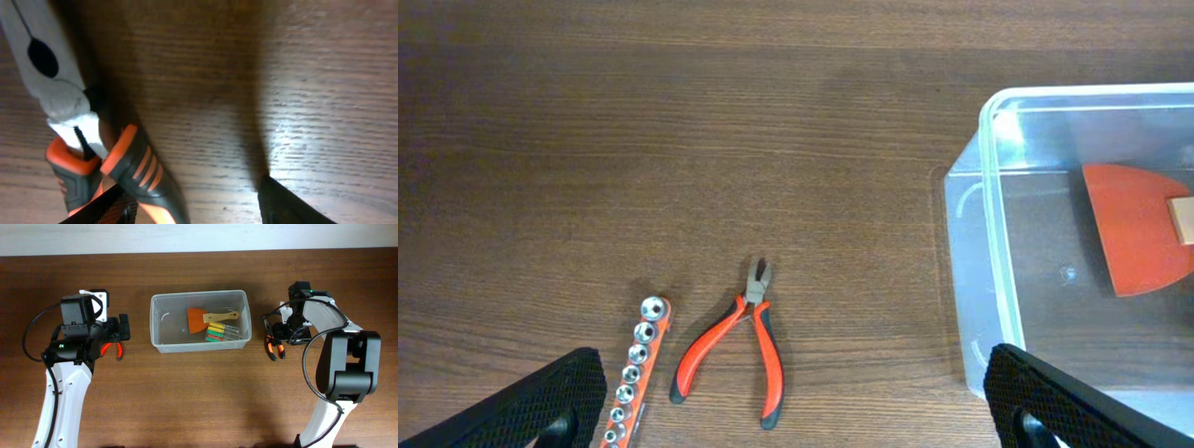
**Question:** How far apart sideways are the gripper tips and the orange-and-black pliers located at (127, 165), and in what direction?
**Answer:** 2.4 cm left.

